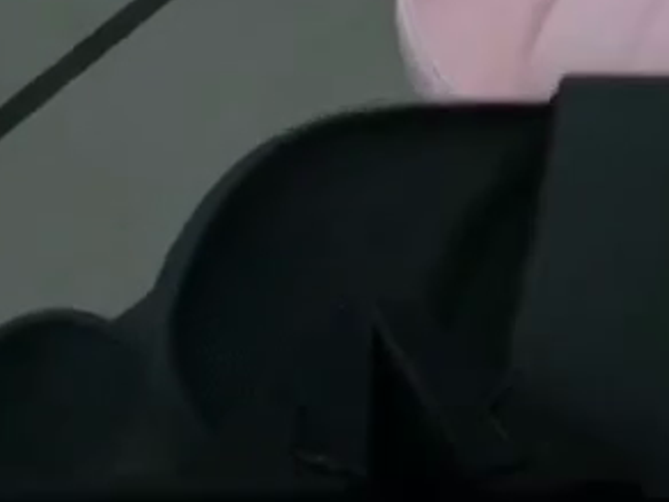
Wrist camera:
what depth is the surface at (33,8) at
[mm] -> 1580 mm
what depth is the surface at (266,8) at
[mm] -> 1551 mm
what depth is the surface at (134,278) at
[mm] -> 1297 mm
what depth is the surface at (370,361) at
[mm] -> 84 mm
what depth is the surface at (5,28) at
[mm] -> 1560 mm
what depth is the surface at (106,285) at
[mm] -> 1294 mm
